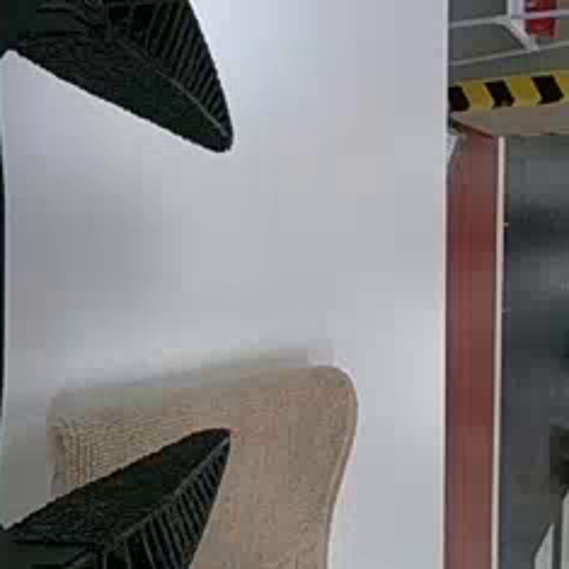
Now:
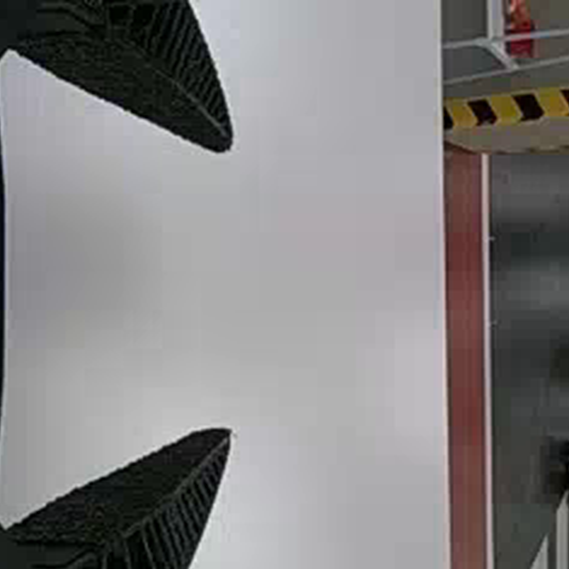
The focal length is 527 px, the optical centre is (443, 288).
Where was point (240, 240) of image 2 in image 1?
[206, 222]
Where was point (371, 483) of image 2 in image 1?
[357, 485]
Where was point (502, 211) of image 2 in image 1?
[518, 197]
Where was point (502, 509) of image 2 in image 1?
[508, 497]
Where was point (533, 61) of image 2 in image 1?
[553, 41]
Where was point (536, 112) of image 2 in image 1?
[555, 95]
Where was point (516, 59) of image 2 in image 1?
[536, 38]
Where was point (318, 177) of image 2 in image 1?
[301, 154]
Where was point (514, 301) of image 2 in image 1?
[527, 288]
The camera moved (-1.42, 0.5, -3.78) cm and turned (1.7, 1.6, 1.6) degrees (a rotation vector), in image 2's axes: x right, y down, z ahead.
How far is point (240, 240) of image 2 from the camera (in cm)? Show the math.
In image 1: (206, 222)
Lens distortion: small
Without the rotation = (206, 222) rotated by (-1.7, -1.6, -1.6) degrees = (187, 244)
Disparity in x = 187 − 240 = -53 px
Pixels from centre = 187 − 443 = -256 px
Depth = (focal length × move right − pixels from centre × move ahead) / disparity = (527 × (-1.42) − (-256) × (-3.78)) / (-53) = (-748.34 − 967.68) / (-53) = -1716.02 / (-53) = 32.4 cm
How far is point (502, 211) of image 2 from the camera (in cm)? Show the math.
In image 1: (518, 197)
Lens distortion: small
Without the rotation = (518, 197) rotated by (-1.7, -1.6, -1.6) degrees = (500, 211)
Disparity in x = 500 − 502 = -2 px, too small to triangulate
Depth by eye ≈ 344.7 cm
